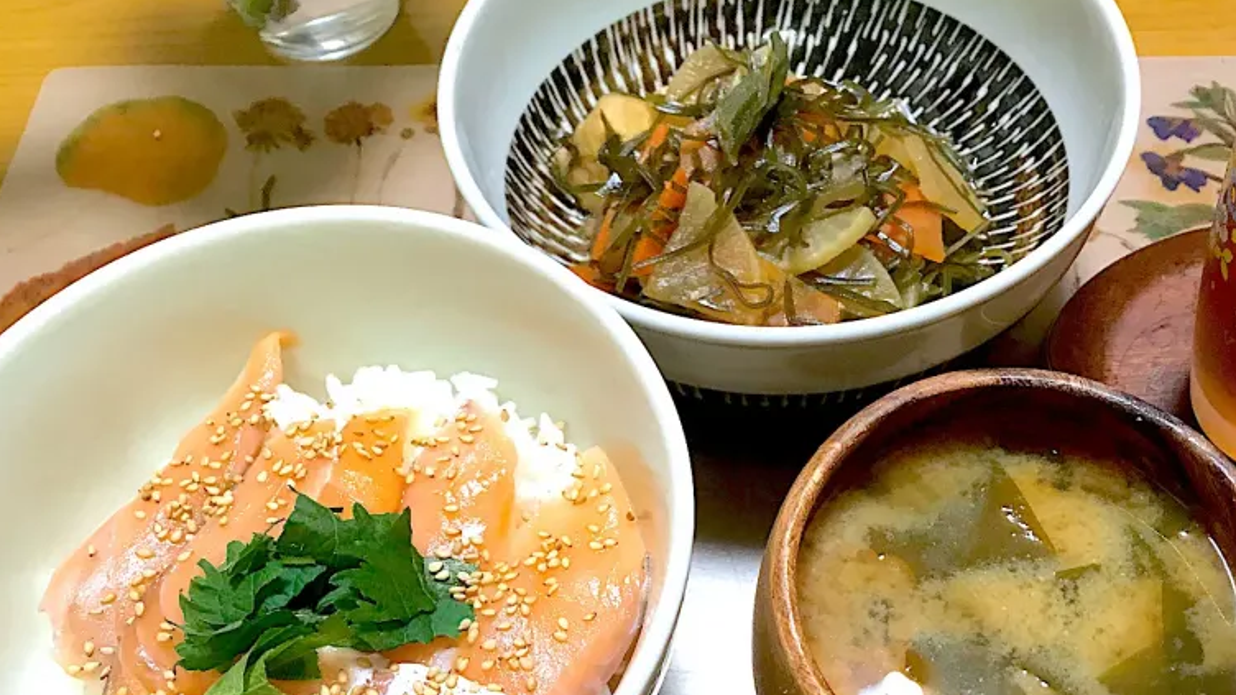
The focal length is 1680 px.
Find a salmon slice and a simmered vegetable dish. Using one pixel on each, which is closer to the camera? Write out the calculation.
Salmon slice: at (158, 524), depth ≈ 35.5 cm
Simmered vegetable dish: at (771, 197), depth ≈ 39.7 cm
Compare the depths: 35.5 < 39.7
Closer to the camera: salmon slice
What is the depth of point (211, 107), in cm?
47.2
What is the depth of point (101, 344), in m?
0.36
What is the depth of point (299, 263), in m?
0.37
